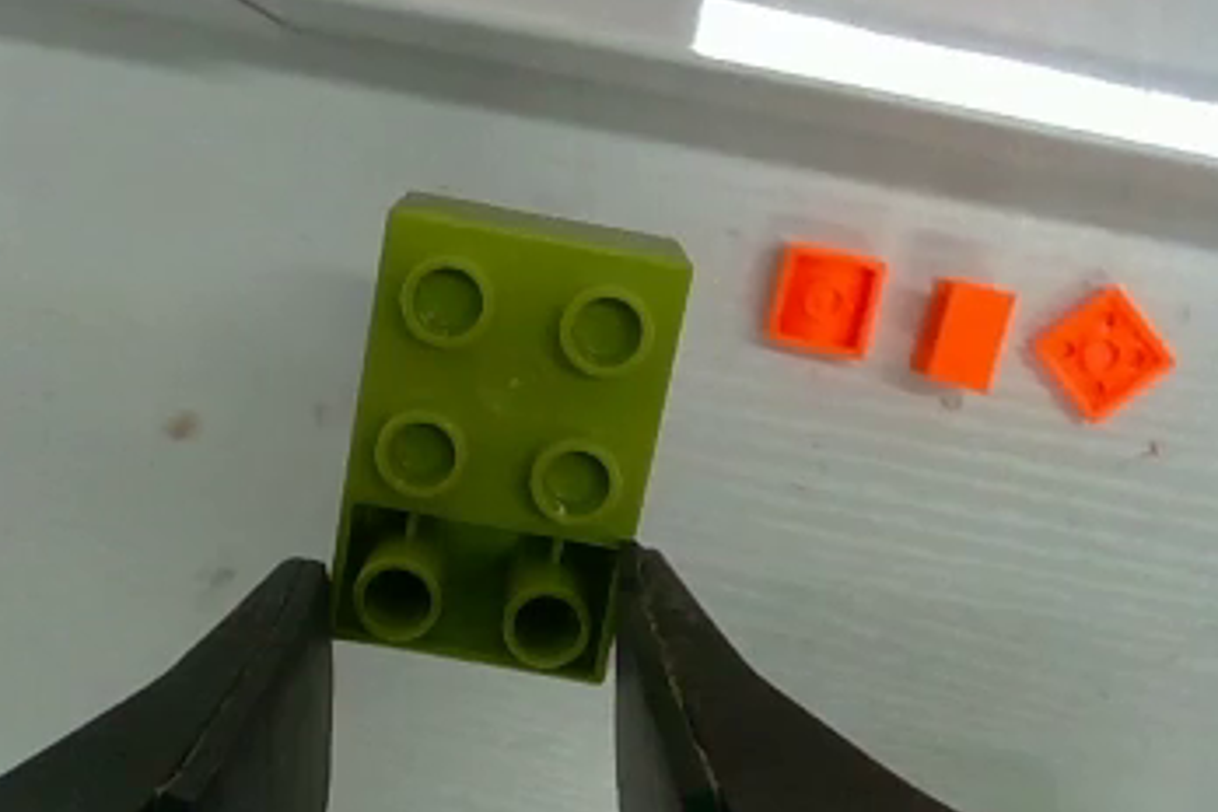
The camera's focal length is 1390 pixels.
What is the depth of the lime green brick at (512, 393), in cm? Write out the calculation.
Physical size ≈ 4.8 cm
Edge pixels: (465, 655), (545, 218)
Size in the image = √((545 − 465)² + (655 − 218)²) = 444 px
Distance from the camera = focal length × physical size ÷ size in the image = 1390 × 4.8 ÷ 444 = 15.0 cm
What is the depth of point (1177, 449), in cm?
22.1
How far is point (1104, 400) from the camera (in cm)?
21.9
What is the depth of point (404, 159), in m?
0.230
